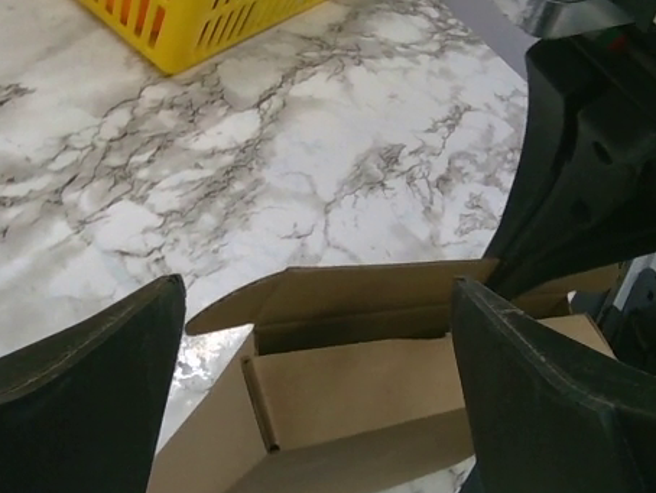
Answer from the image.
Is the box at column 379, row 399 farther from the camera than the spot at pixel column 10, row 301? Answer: no
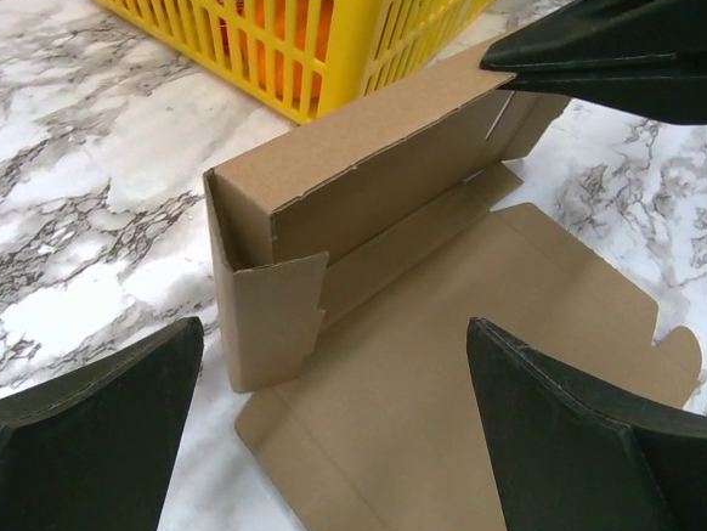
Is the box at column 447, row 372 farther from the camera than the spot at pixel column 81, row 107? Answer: no
